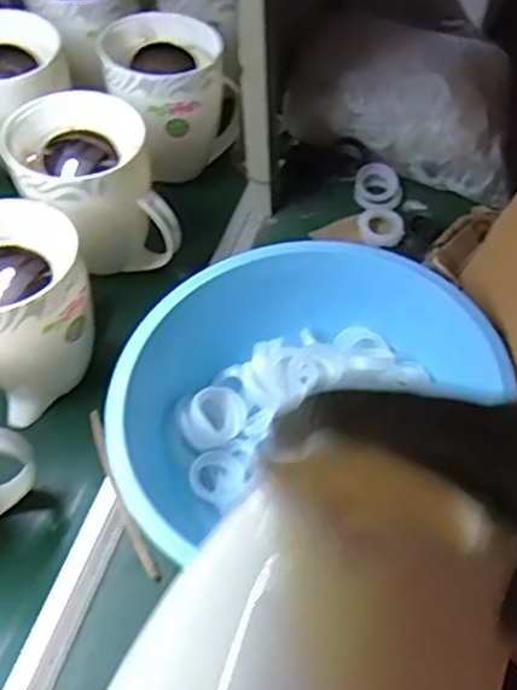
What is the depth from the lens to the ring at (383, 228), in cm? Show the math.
Edge pixels: (358, 228), (404, 228)
Physical size parallel to the image plane ≈ 6.6 cm
Size in the image = 404 - 358 = 46 px
Focal length ≈ 680 px
Distance from the camera = focal length · physical size / size in the image = 680 · 6.6 / 46 = 97.6 cm
